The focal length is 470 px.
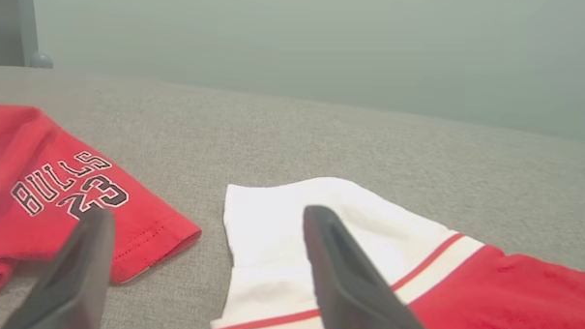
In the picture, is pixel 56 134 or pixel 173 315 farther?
pixel 56 134

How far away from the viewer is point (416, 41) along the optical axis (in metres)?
0.773

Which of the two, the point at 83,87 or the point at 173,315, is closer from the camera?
the point at 173,315

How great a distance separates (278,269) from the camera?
0.243 metres

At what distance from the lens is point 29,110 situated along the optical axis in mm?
283

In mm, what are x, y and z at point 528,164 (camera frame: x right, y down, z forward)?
(197, 1, 434)

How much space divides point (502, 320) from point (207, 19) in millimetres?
633

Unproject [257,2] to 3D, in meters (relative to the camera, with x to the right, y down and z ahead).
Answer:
(-0.055, -0.245, 0.734)

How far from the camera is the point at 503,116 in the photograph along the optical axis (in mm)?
844

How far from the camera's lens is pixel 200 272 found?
0.256m

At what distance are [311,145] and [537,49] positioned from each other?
0.545 meters

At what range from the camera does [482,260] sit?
26.9 cm

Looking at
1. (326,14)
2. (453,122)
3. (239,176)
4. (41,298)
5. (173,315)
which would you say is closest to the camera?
(41,298)

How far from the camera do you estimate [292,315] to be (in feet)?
0.729

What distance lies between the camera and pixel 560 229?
1.158 ft

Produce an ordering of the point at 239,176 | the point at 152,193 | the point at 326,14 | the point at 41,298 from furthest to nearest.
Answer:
the point at 326,14 > the point at 239,176 > the point at 152,193 > the point at 41,298

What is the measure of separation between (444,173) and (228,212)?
0.186m

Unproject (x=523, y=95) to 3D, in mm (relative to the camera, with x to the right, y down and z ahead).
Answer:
(364, -109, 826)

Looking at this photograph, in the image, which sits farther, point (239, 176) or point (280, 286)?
point (239, 176)

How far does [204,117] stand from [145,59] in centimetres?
42.7

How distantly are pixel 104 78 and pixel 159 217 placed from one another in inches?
10.48

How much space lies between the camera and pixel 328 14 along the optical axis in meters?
0.747

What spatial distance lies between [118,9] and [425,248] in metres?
0.649
